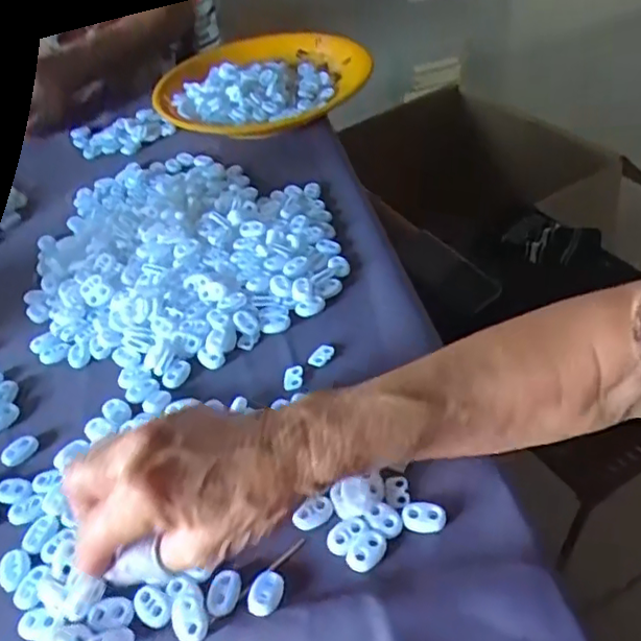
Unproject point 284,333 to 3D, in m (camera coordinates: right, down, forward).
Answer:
(-0.026, 0.009, 0.454)

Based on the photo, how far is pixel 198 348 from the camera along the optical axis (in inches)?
17.34

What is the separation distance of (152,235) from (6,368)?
0.150m

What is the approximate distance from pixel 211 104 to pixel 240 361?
1.137 ft

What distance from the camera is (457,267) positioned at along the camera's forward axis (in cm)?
65.5

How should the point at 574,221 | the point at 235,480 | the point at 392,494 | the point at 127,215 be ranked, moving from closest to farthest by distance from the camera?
the point at 235,480
the point at 392,494
the point at 127,215
the point at 574,221

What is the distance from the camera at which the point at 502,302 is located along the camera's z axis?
0.637 m

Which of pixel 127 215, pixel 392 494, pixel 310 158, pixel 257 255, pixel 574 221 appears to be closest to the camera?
pixel 392 494

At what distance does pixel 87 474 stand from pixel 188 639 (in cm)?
9.2

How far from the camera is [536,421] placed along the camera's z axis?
310 millimetres

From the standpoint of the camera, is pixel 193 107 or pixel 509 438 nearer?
pixel 509 438

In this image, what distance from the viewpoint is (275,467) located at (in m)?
0.271

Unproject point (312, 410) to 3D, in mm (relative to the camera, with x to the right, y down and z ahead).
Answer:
(-4, 41, 291)

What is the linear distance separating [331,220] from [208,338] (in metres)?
0.160

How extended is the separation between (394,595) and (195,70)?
2.058ft

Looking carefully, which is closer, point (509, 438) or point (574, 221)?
point (509, 438)

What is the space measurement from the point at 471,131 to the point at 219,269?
28.34 inches

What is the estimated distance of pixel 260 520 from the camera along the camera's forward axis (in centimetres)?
27.2

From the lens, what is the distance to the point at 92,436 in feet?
1.293

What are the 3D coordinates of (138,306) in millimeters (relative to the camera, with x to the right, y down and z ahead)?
(-135, -10, 469)

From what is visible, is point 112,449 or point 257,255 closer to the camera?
point 112,449

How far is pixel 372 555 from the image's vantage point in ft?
1.051

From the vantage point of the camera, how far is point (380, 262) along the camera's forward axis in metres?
0.499
